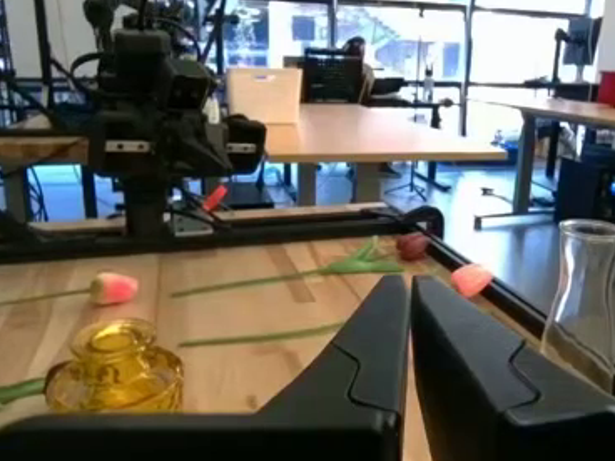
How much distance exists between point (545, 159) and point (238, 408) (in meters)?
4.355

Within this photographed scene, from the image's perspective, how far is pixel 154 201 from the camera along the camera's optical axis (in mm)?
742

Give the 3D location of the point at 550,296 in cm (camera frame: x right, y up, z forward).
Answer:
(119.4, -32.4, 256.0)

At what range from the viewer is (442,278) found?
2.157 ft

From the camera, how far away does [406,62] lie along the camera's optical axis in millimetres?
4848

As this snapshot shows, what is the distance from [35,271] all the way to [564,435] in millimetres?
744

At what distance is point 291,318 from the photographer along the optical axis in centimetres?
56.8

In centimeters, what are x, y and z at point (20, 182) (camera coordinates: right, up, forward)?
(-85.2, 14.5, 172.2)

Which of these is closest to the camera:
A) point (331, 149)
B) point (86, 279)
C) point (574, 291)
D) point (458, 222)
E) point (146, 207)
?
point (574, 291)

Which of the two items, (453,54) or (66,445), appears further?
(453,54)

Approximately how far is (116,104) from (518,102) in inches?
122.19

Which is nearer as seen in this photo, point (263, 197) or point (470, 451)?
point (470, 451)

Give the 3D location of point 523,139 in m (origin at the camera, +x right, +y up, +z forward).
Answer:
(1.514, 0.637, 3.634)

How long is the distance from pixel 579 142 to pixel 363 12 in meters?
2.214

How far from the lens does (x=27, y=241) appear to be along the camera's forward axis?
72.3 cm

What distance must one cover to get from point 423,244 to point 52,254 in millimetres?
480

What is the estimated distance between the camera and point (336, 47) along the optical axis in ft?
15.772

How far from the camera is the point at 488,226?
3.696 meters

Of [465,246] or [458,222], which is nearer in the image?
[465,246]

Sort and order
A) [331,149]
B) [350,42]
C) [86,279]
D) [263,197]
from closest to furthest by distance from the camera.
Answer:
1. [86,279]
2. [331,149]
3. [263,197]
4. [350,42]

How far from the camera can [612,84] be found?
9.626 ft

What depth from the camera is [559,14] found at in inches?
183.23

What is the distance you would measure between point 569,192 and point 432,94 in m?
1.692
